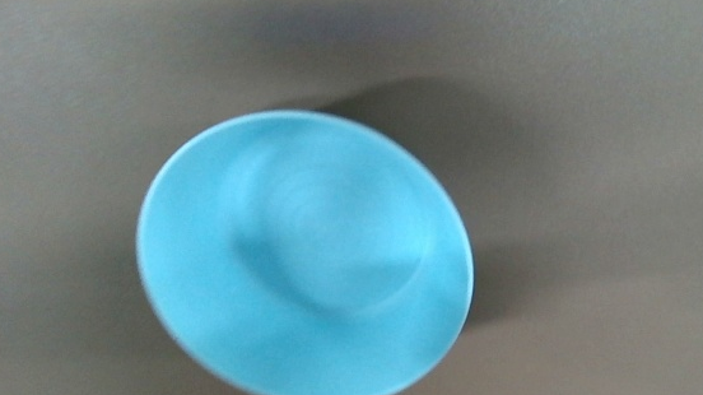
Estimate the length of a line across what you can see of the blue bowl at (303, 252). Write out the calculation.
True size ≈ 12.1 cm
Edge pixels: (146, 195), (463, 322)
Size in pixels = sqrt((463 - 146)^2 + (322 - 195)^2) = 341 px
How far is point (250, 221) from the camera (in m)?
0.216
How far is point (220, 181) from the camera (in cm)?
20.1
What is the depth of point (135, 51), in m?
0.186
